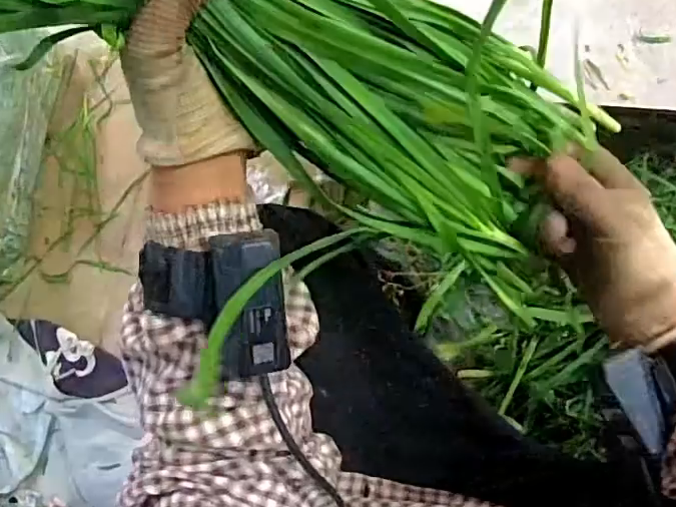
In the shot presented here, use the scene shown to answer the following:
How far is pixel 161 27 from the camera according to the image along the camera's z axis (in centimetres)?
24.5

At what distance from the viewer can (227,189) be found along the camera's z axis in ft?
1.016

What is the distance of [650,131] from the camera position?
619 millimetres

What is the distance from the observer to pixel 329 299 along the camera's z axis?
63.5cm

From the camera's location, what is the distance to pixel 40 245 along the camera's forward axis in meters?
1.252

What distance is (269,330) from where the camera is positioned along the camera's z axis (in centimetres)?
29.2

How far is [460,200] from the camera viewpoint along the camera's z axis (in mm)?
340

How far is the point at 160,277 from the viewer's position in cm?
31.0
